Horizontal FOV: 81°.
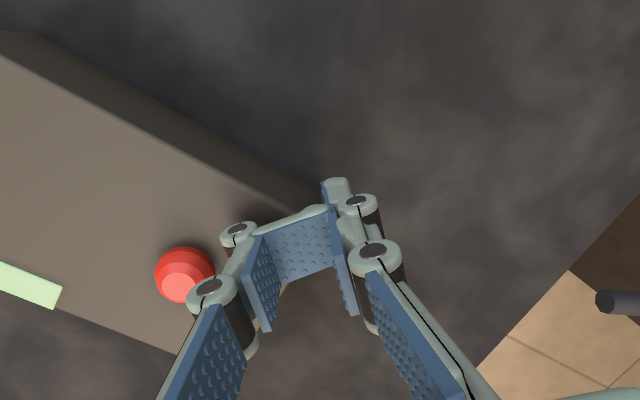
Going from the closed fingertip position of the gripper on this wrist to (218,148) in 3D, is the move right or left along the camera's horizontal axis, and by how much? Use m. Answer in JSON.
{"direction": "left", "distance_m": 0.047}

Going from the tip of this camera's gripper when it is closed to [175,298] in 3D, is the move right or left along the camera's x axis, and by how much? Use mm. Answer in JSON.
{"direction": "left", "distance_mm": 61}

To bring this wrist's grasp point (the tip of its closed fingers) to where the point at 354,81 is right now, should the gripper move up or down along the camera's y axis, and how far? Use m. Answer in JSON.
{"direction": "up", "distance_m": 0.072}

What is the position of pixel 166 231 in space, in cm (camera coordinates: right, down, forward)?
(-6.8, 1.4, 16.5)

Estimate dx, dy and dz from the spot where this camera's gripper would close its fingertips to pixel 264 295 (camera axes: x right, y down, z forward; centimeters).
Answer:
(-1.7, 2.2, -4.4)

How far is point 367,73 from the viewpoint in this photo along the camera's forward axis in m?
0.193

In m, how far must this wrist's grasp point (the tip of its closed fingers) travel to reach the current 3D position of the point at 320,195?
0.048

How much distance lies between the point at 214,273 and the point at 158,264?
0.079 feet

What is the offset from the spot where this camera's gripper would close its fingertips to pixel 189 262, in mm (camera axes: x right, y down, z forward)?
(-54, 16, -11)

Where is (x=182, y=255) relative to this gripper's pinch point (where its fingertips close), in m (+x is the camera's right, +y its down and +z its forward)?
(-0.057, 0.014, -0.010)

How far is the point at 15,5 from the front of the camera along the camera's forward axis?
0.173 meters

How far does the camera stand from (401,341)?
0.267 ft

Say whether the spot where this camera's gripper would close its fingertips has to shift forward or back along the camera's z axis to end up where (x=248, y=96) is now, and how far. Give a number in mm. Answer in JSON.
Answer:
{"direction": "forward", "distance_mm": 24}

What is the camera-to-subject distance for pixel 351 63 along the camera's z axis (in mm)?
191

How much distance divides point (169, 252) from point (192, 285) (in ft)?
0.059

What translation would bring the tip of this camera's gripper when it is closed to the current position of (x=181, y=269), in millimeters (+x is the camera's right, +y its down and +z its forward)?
(-57, 19, -13)

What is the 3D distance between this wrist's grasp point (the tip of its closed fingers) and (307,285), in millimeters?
81

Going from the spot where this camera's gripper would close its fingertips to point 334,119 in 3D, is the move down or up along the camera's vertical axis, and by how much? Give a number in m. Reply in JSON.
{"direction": "up", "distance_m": 0.054}

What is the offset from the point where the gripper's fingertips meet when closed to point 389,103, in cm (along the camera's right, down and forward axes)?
(3.9, -6.2, 2.9)

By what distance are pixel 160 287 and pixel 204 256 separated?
2.2cm
